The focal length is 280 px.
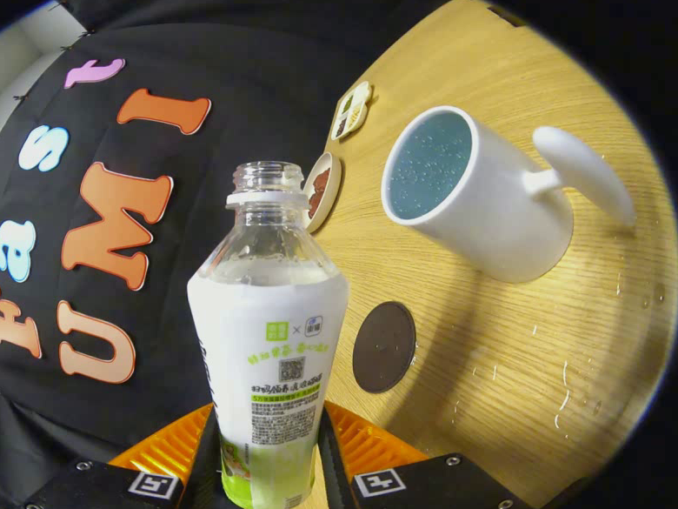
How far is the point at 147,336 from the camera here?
61.3 cm

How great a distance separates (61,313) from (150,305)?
0.31 metres

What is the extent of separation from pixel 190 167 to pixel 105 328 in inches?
22.45

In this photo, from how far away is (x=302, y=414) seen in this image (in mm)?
91

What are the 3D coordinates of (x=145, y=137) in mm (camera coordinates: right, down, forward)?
(-496, -400, 591)

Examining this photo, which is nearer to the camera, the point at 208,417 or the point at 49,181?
the point at 208,417

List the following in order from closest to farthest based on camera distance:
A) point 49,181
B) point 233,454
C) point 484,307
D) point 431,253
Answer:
point 233,454 → point 484,307 → point 431,253 → point 49,181

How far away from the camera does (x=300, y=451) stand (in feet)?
0.31

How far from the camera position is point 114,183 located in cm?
56.5

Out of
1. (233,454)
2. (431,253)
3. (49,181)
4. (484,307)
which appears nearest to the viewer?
(233,454)

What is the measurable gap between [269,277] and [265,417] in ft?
0.19

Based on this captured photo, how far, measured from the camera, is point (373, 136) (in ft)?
1.64

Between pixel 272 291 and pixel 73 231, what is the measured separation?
81.9 cm

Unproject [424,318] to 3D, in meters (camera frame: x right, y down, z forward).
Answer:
(0.077, 0.061, 0.235)

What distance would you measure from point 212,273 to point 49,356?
984 mm

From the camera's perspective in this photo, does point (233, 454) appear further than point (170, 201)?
No

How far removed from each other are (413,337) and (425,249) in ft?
0.31

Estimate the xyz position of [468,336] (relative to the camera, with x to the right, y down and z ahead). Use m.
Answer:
(0.098, 0.063, 0.186)

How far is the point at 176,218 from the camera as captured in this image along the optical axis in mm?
637

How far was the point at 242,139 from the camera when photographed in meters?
0.69

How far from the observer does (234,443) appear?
0.287 ft

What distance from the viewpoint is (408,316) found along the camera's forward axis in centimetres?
25.6

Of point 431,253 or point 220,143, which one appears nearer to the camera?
point 431,253
